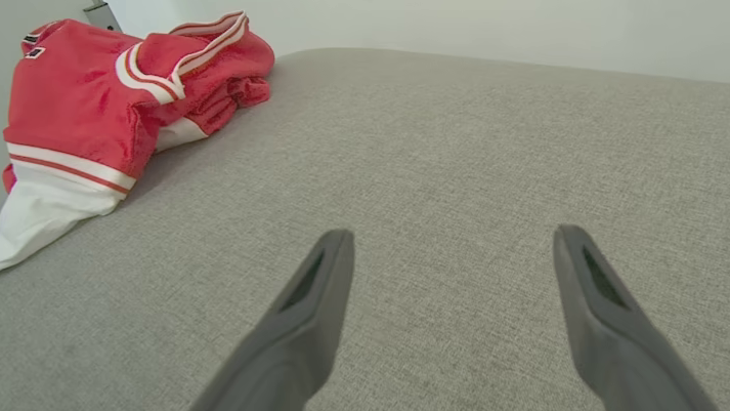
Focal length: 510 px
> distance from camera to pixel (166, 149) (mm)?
Approximately 433 millimeters.
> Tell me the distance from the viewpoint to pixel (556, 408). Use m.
Approximately 0.160 meters.
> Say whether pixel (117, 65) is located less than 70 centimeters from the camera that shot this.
Yes.
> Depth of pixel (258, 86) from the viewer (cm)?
Approximately 48.2 centimeters.
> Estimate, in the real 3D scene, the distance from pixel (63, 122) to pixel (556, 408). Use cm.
Approximately 38.3 centimeters.
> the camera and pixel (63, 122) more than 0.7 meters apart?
No.
